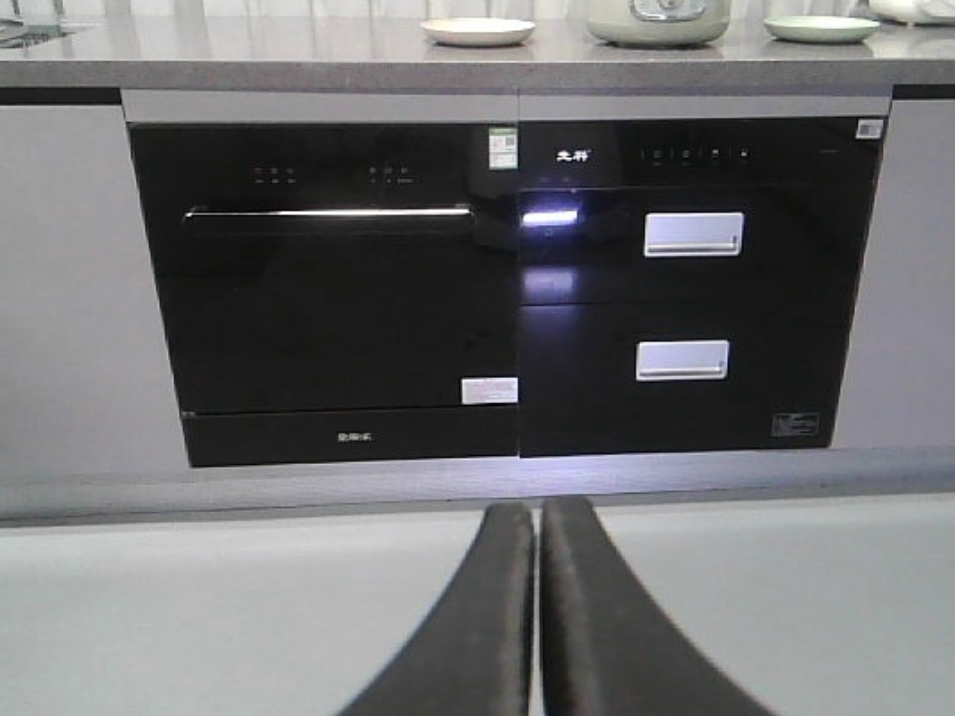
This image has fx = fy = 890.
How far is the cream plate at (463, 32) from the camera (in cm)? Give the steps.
Real span ≈ 17.3 cm
Endpoints: (425, 32), (531, 32)
Apparent span = 531 - 425 = 106 px
Depth = focal length * real span / apparent span = 890 * 17.3 / 106 = 145.3 cm
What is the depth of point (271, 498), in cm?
163.2
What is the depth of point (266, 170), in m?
1.365
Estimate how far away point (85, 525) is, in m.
1.611
